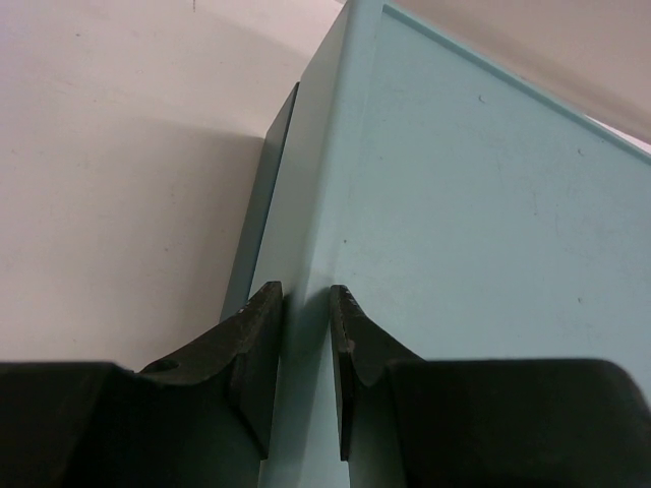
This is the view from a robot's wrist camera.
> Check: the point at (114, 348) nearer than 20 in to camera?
Yes
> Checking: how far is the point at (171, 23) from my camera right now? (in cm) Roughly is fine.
33 cm
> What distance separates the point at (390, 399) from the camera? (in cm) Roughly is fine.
4 cm
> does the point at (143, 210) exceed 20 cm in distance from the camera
Yes
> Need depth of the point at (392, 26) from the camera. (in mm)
192 mm
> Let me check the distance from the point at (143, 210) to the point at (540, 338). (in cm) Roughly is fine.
26 cm
